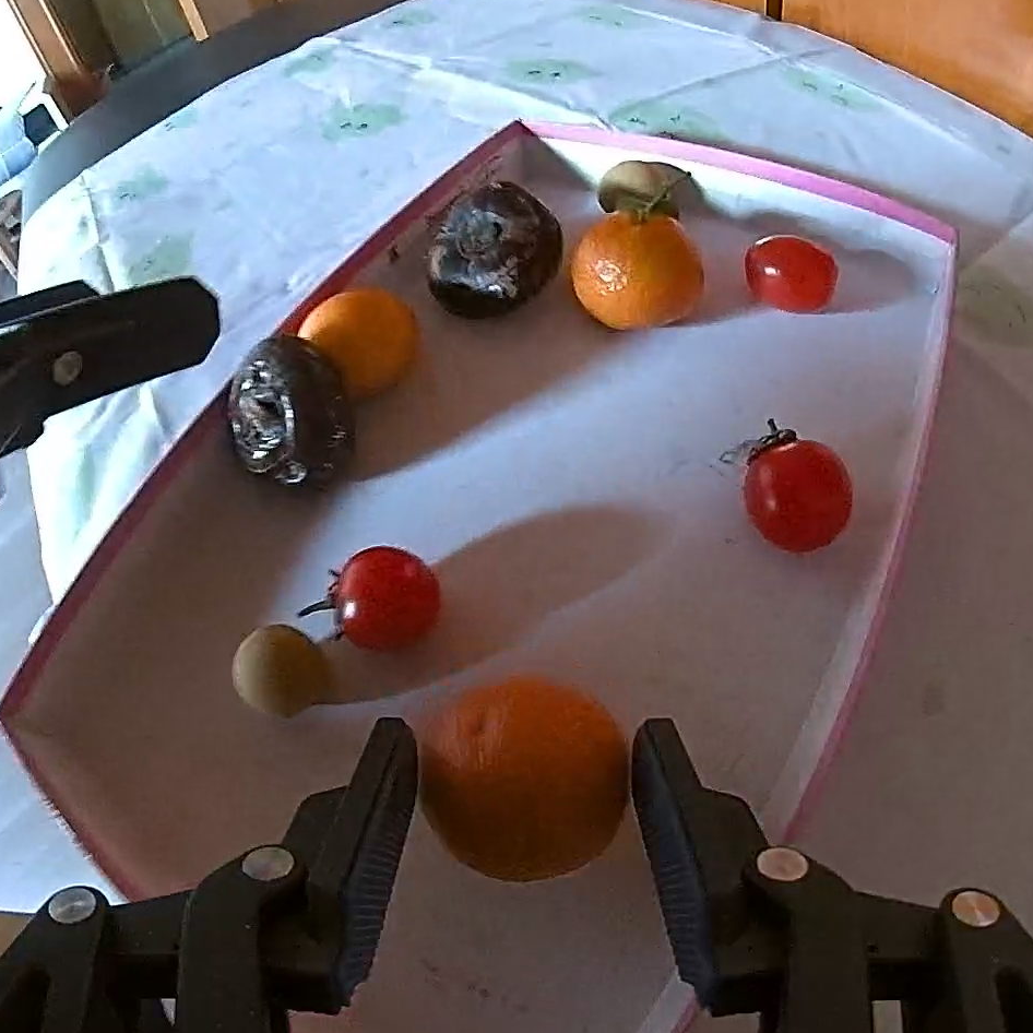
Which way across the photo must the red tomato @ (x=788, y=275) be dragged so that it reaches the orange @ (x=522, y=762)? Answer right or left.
left
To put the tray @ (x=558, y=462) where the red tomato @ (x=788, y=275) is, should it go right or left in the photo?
right
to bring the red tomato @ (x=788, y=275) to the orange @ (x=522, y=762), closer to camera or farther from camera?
closer
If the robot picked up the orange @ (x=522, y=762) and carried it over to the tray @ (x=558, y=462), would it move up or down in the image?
up
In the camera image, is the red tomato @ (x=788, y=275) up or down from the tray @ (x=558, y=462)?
up
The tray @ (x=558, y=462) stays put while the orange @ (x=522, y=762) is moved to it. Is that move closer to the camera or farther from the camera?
farther
